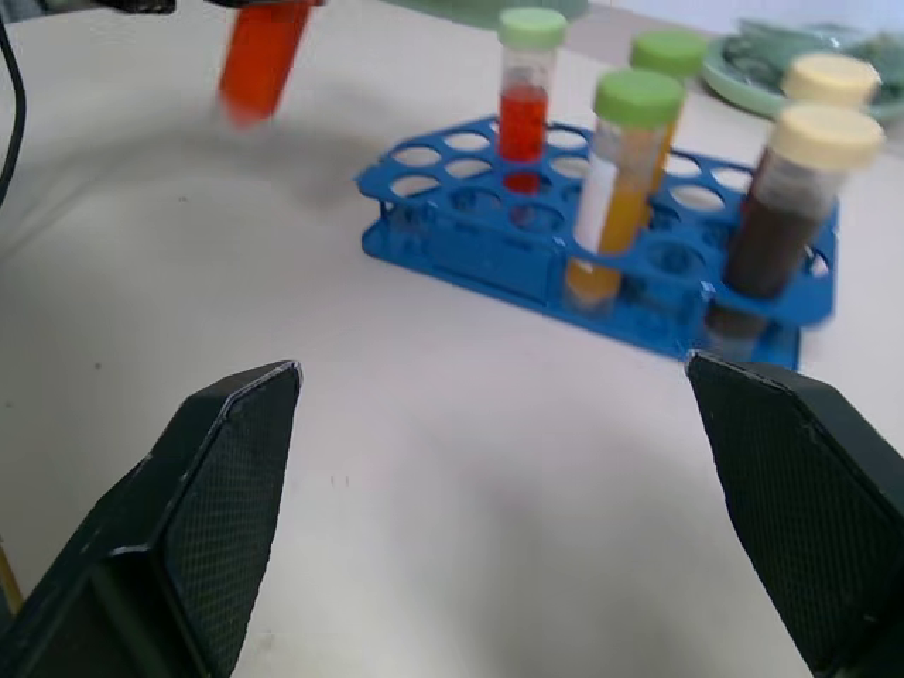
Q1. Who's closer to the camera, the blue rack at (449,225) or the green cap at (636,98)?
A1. the green cap

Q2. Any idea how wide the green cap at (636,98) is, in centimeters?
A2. about 3.3 cm

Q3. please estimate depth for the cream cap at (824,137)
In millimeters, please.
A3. about 196 mm

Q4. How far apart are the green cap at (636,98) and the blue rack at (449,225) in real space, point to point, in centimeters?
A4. about 10.7 cm

